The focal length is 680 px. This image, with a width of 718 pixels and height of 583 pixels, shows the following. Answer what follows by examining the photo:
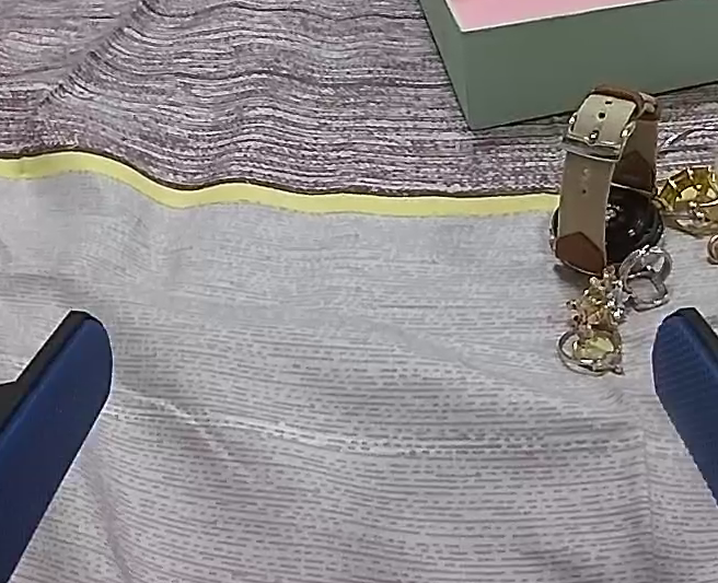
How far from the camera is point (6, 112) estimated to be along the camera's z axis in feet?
0.966

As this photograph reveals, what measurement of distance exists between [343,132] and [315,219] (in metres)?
0.057

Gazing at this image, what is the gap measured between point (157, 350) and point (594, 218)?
0.452 feet

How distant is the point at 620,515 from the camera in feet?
0.492

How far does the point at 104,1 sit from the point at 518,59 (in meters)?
0.303

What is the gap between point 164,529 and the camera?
0.528 feet

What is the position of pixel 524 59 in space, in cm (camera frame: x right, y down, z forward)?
(6.8, -9.2, 25.6)

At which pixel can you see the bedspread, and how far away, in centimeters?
(270,400), 18.4 centimeters

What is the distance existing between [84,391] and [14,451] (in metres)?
0.024

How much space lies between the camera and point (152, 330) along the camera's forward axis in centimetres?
20.5

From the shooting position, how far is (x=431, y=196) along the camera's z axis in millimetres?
254

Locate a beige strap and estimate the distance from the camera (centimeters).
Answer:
(601, 182), 18.7 centimeters

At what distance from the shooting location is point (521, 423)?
0.551ft

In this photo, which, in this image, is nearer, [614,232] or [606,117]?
[606,117]

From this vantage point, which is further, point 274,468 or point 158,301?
point 158,301

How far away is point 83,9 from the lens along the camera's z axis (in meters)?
0.402

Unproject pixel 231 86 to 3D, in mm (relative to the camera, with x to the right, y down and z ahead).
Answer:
(-64, -99, 318)

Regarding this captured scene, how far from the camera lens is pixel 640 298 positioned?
0.203m

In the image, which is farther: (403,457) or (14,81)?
(14,81)
